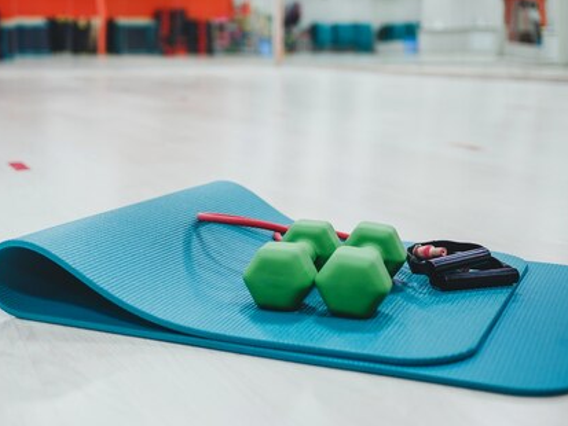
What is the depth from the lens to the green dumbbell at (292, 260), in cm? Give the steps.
Edges: (321, 220), (259, 308)
Real size across the line of sight: about 20.3 cm
Apparent size = sqrt((321 - 259)^2 + (308 - 220)^2) = 108 px
Focal length: about 780 px
Distance = focal length * real size / apparent size = 780 * 20.3 / 108 = 146.6 cm
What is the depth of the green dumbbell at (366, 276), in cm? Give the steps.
Edges: (391, 226), (332, 314)
Real size across the line of sight: about 19.4 cm
Apparent size = sqrt((391 - 332)^2 + (314 - 226)^2) = 106 px
Distance = focal length * real size / apparent size = 780 * 19.4 / 106 = 142.8 cm
